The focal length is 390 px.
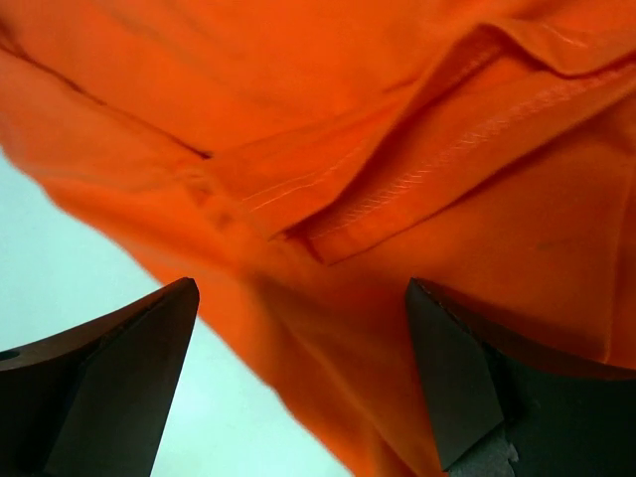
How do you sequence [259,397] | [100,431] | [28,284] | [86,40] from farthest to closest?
[28,284], [86,40], [259,397], [100,431]

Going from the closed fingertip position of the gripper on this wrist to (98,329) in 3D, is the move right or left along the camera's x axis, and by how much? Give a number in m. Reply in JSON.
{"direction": "left", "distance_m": 0.046}

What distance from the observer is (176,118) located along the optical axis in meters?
0.21

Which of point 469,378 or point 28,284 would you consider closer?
point 469,378

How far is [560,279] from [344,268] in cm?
7.5

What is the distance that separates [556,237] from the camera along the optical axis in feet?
0.39

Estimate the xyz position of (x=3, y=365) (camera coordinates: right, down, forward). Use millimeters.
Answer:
(-55, 21, 68)

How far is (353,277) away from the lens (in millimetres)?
156

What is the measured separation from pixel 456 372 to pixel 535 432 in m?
0.04

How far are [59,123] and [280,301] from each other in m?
0.20

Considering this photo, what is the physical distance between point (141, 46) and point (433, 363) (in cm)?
22.1

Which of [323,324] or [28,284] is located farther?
[28,284]

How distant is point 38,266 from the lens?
324mm

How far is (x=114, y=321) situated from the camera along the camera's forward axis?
0.318 feet

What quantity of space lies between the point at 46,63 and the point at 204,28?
0.15m

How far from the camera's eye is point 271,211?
5.89 inches

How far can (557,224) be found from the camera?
117 mm

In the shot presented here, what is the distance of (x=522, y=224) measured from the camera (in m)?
0.12

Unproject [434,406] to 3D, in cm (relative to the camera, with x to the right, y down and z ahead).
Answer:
(3.5, 4.9, 11.7)

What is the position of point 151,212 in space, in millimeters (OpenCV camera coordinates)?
(-92, -18, 214)

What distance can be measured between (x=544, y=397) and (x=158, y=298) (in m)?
0.10

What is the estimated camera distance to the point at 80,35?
0.24 m

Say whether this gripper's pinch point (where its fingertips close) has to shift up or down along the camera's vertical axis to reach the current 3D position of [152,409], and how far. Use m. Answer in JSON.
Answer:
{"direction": "down", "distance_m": 0.030}

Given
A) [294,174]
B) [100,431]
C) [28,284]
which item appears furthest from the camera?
[28,284]

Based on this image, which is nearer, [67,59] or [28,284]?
[67,59]

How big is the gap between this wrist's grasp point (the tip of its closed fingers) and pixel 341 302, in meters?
0.02

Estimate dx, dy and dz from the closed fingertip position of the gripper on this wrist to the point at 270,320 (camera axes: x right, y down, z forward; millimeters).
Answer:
(-16, 20, 35)
